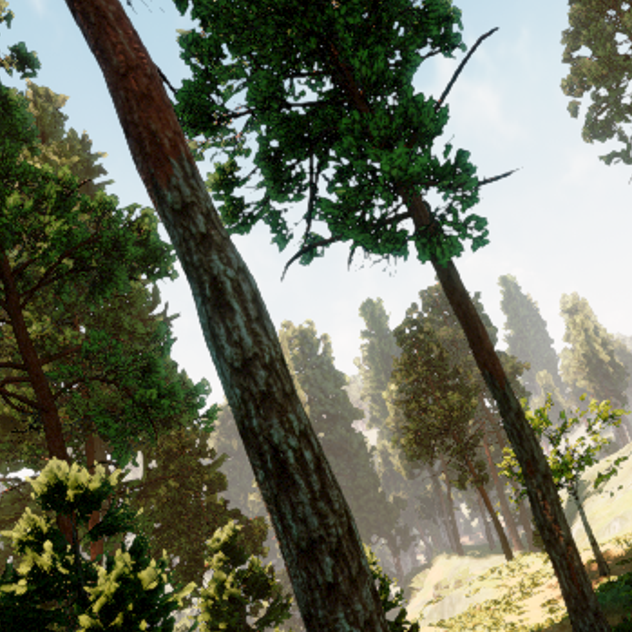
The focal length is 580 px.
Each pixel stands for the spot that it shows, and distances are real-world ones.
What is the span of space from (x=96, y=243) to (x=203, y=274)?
17186 mm

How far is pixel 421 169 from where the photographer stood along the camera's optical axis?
366 inches

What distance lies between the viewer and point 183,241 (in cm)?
611

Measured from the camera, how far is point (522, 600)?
2309cm

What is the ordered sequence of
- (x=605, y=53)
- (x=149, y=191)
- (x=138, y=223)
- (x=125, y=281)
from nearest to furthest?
(x=149, y=191)
(x=138, y=223)
(x=125, y=281)
(x=605, y=53)

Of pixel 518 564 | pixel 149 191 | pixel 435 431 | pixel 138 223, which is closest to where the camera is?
pixel 149 191

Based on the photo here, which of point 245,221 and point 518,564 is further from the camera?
point 518,564

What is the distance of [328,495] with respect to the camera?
525cm

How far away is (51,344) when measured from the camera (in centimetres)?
3566

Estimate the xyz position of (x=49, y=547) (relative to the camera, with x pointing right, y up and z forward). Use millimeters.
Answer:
(-3759, -3386, 8663)

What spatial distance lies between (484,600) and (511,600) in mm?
3690

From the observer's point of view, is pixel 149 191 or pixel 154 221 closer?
pixel 149 191

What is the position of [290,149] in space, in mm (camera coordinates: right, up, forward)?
(-522, 4177, 15618)

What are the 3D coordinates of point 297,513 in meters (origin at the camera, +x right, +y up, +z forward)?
(-0.14, -1.80, 5.14)

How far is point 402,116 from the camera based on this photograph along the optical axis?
38.1 ft

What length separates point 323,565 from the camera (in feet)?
16.4

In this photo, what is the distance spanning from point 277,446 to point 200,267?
1.95m

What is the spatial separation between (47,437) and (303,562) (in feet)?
59.1

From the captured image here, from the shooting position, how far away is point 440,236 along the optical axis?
37.2ft

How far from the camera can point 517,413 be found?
38.7ft

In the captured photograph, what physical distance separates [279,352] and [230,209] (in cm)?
1084

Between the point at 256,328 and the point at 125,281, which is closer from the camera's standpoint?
the point at 256,328

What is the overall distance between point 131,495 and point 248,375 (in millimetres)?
37834
